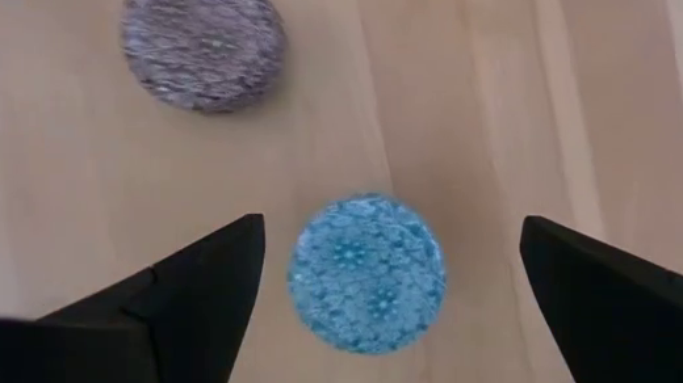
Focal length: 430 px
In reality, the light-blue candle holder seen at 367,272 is 6.1 centimetres wide.
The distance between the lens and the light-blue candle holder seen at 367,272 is 16.2 centimetres.
